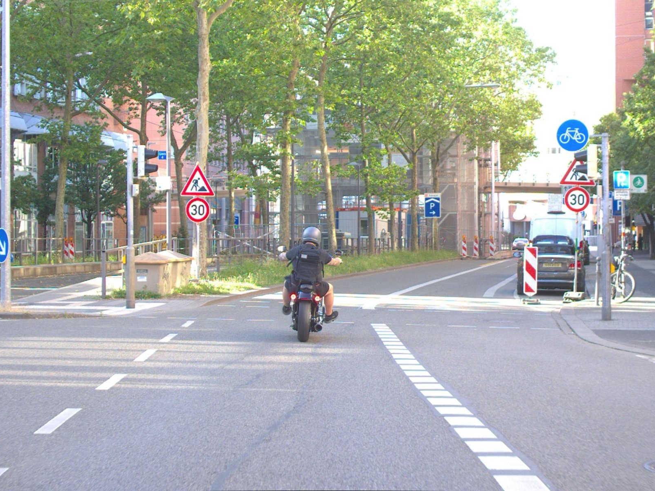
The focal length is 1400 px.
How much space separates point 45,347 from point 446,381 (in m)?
5.88

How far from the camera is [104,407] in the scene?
11.6 m

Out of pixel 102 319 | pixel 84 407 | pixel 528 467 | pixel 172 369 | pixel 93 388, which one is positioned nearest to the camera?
pixel 528 467

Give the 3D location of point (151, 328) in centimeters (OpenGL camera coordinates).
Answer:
(-268, -126, -2139)

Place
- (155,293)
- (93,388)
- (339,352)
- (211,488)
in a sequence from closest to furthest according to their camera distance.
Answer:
(211,488) < (93,388) < (339,352) < (155,293)

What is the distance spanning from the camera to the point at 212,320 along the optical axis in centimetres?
2358

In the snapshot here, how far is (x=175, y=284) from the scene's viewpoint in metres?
29.8

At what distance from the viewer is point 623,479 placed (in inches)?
330

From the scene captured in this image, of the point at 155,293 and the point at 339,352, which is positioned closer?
the point at 339,352

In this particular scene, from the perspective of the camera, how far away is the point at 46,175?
77187 mm

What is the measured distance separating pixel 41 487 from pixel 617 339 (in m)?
14.0

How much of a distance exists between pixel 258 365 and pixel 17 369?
268cm

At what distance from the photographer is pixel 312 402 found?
40.5ft

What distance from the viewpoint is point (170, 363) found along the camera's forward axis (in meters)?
15.7

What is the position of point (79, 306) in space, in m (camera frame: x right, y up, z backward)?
(-4.76, -1.17, -26.88)

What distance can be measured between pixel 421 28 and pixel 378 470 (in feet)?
158

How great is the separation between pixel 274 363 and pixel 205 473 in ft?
25.1

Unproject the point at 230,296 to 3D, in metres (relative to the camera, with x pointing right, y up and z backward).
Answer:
(-2.06, -1.08, -29.68)

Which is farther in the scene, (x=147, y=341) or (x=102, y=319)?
(x=102, y=319)

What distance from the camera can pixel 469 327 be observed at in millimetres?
22962

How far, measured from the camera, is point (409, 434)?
10.1m

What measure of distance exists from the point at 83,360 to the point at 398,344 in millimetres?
4880
